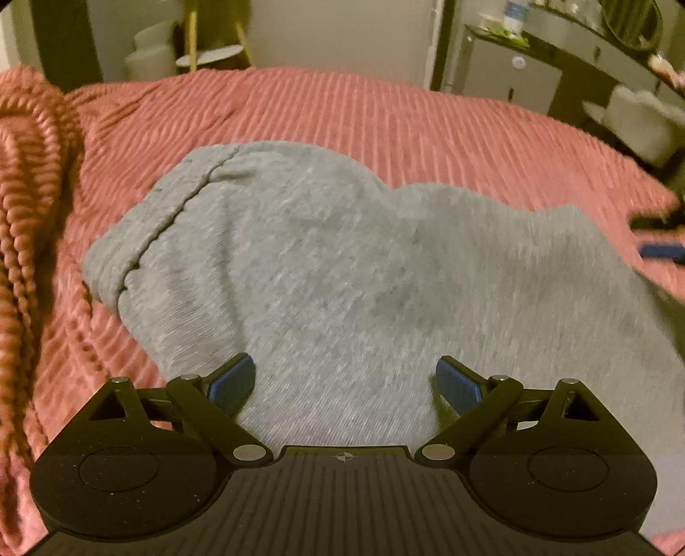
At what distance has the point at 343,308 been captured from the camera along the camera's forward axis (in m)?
0.163

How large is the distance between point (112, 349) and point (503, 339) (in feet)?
0.828

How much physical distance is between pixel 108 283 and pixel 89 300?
93mm

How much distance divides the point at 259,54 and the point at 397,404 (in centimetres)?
192.2

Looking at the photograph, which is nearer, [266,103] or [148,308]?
[148,308]

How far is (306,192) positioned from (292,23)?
1.722 metres

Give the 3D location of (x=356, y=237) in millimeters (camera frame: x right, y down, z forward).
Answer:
(6, -27, 175)

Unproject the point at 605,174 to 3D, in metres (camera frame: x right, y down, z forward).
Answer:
(0.367, -0.158, 0.323)

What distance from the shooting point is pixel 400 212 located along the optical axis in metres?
0.179

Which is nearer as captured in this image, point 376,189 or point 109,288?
point 109,288

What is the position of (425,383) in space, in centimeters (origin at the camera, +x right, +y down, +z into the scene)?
(4.1, 5.0, 15.7)

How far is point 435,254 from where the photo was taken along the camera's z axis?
182 millimetres

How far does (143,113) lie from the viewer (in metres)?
0.348

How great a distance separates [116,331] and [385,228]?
0.192m

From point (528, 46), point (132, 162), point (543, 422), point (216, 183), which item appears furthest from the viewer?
point (528, 46)

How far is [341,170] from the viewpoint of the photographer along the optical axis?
188 mm

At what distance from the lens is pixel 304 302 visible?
160mm

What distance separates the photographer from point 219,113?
0.336 m

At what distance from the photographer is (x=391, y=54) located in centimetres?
132.9

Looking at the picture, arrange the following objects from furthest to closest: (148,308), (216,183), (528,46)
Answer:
(528,46) → (216,183) → (148,308)

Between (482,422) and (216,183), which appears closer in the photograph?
(482,422)

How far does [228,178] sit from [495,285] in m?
0.179

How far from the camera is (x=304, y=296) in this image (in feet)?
0.529
